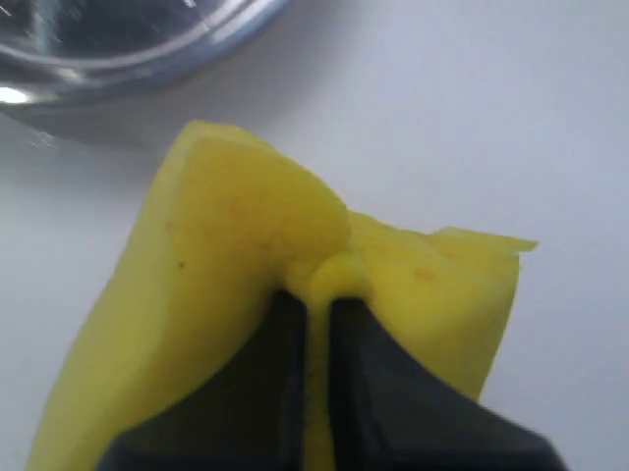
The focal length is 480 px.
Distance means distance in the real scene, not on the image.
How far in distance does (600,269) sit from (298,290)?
15.8cm

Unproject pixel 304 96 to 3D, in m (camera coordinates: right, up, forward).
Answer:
(-0.003, 0.048, 0.198)

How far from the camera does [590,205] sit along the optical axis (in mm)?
205

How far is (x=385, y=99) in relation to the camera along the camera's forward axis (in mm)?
199

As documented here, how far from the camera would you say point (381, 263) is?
123 millimetres

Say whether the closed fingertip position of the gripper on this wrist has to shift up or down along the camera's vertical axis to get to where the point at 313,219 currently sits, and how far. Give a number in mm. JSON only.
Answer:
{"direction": "up", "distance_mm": 31}

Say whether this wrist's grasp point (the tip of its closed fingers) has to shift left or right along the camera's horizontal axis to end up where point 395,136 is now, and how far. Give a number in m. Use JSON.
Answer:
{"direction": "right", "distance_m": 0.033}

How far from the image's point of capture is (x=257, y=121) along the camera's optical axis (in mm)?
197

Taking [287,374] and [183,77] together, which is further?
[183,77]

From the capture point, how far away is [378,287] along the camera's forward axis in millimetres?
118

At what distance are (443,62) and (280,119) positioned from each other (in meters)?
0.071

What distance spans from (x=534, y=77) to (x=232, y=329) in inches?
6.58

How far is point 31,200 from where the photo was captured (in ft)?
0.640

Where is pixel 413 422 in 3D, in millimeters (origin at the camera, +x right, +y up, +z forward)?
(12, -26, 60)

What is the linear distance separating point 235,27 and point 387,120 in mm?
70

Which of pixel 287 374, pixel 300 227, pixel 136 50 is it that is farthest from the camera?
pixel 136 50

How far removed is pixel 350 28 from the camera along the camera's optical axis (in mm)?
198

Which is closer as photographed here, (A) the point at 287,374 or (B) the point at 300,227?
(A) the point at 287,374

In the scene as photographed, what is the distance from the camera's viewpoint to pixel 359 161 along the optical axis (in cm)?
19.9

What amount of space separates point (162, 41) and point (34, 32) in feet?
0.153

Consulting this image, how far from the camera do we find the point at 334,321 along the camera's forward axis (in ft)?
0.314

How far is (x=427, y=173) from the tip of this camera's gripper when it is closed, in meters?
0.106

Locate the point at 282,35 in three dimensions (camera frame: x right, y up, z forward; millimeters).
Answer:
(-12, 72, 197)

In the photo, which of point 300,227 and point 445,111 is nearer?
point 300,227

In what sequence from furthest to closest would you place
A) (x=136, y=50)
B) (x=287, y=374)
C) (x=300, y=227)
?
(x=136, y=50) > (x=300, y=227) > (x=287, y=374)

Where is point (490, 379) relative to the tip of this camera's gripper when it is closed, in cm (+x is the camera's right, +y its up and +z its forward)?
(7.3, -3.8, 8.6)

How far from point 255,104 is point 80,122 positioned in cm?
7.0
